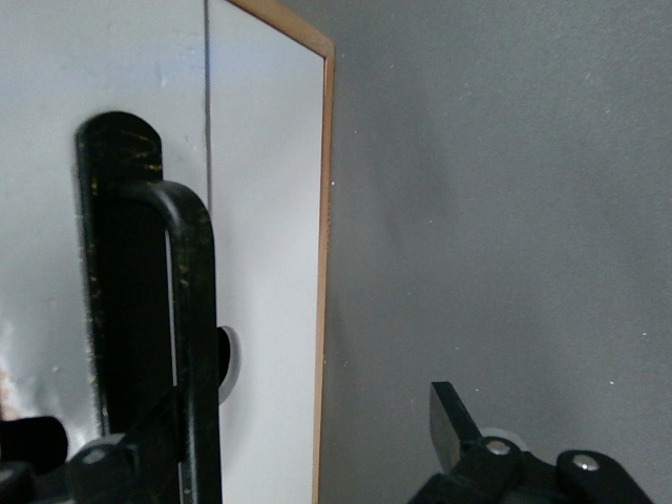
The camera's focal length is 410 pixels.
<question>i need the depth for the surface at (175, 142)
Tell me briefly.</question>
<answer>It's about 6.0 inches away.</answer>
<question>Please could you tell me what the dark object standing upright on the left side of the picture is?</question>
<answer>A black handle</answer>
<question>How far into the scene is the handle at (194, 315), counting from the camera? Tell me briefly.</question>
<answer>Roughly 4.9 inches from the viewpoint.</answer>
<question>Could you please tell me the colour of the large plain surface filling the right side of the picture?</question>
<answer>The large plain surface on the right is grey.</answer>
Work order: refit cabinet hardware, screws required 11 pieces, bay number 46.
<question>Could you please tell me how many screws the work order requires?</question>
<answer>11 pieces</answer>
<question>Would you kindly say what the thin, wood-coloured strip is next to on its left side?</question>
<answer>The wood-coloured strip is next to a white panel.</answer>
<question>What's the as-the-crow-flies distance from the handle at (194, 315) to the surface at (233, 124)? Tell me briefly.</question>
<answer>It's about 3.7 inches.</answer>
